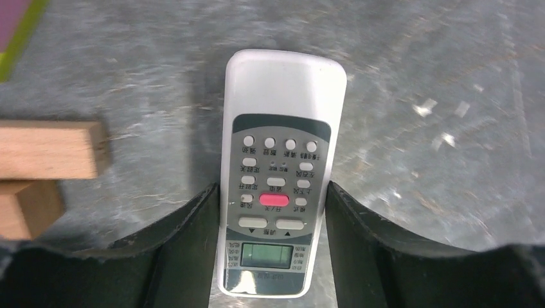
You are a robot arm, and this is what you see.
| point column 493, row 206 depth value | 0.17 m |
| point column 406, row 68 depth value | 0.14 m |
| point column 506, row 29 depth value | 0.14 m |
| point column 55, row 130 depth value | 0.12 m |
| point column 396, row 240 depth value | 0.07 m |
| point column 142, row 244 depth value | 0.07 m |
